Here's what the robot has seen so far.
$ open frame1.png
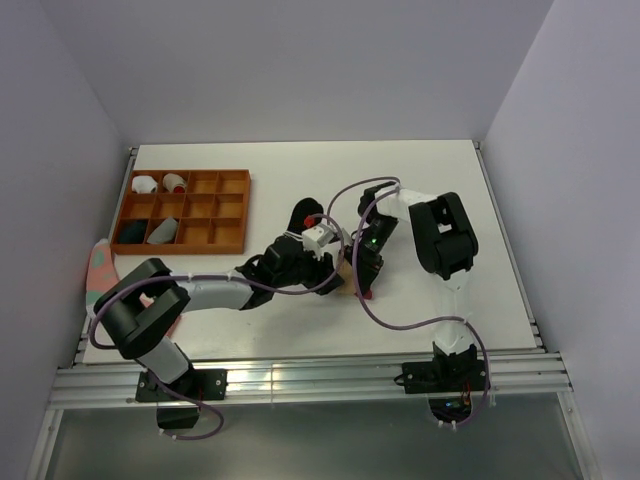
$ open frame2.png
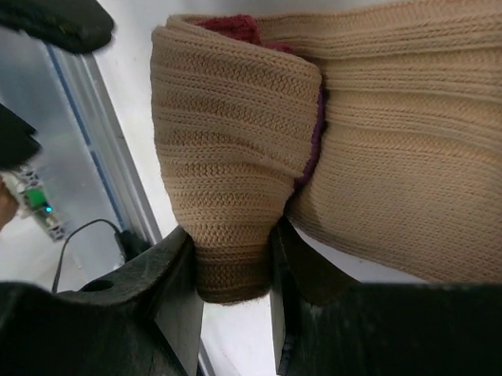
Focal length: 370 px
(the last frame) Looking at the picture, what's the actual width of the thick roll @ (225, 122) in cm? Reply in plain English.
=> About 4.3 cm.
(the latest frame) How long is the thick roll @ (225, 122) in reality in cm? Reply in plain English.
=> It comes to about 7.5 cm.
